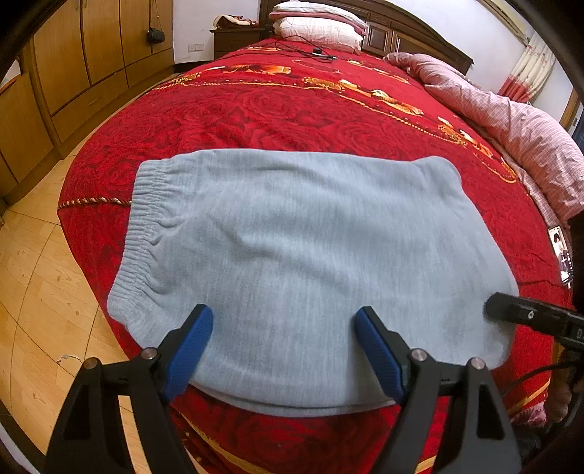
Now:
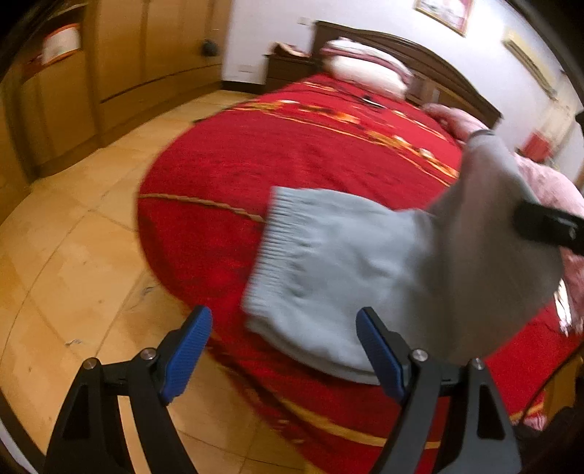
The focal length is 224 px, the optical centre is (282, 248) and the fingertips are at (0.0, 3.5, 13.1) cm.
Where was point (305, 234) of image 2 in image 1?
[168, 212]
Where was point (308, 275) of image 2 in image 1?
[166, 265]
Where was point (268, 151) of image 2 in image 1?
[162, 125]
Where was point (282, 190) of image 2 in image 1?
[147, 164]
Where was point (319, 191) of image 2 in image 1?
[193, 153]
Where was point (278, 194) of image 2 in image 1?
[141, 170]
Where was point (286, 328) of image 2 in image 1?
[140, 336]
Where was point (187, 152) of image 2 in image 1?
[90, 151]
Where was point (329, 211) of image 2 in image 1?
[204, 177]
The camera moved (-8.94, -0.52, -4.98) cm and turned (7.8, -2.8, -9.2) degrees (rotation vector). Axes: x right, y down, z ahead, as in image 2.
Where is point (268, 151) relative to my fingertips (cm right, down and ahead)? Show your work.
Match in image 1: (162, 125)
Lens distortion: too large to triangulate
Depth by eye ≈ 28.2 cm
Right of the camera ≈ -1.8 cm
Down from the camera ≈ -13.1 cm
From the fingertips = (right, down, depth) - fingertips = (-1.8, -13.1, 28.2) - (0.0, 3.5, 13.1) = (-1.8, -16.6, 15.1) cm
Would the fingertips close on that exact spot? no
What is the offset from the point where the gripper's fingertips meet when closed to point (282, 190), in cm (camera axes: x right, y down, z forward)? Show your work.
Match in image 1: (147, 164)
Lens distortion: too large to triangulate
Depth by eye ≈ 20.3 cm
Right of the camera = (x - centre x) * depth / focal length = (282 - 282) * 20.3 / 224 = 0.0 cm
Down from the camera = (y - centre y) * depth / focal length = (190 - 248) * 20.3 / 224 = -5.3 cm
From the fingertips = (right, down, depth) - fingertips = (0.0, -5.3, 20.3) - (0.0, 3.5, 13.1) = (0.0, -8.8, 7.2) cm
Would the fingertips close on that exact spot? no
